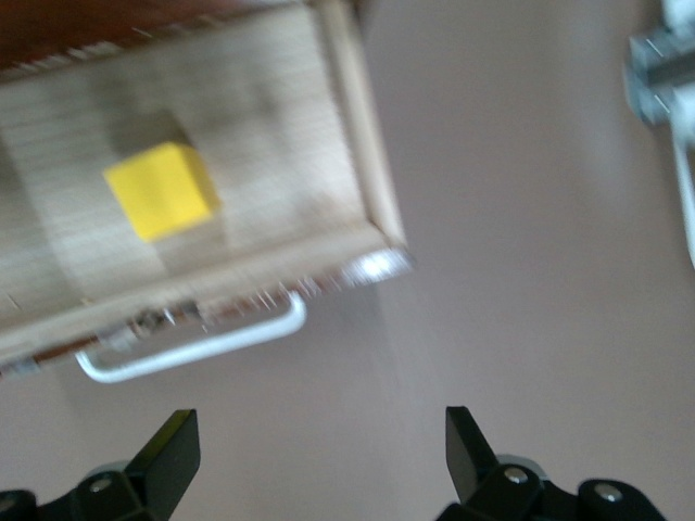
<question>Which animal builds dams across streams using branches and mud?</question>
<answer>The beaver</answer>
<question>Approach-axis distance from fingertips to the handle seen at 197,348, please. (in metres)</question>
<answer>I'd say 0.140 metres.</answer>
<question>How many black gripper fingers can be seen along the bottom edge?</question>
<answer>Two black gripper fingers can be seen.</answer>
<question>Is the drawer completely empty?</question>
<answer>No, there is something inside the drawer.</answer>
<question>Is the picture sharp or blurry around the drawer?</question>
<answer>It looks blurry around the drawer.</answer>
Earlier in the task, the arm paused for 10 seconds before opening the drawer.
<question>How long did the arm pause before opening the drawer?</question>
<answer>10 seconds</answer>
<question>0.081 metres forward along the gripper axis — would that still leave it short of the block seen at 161,190? Yes or no?</question>
<answer>Yes</answer>
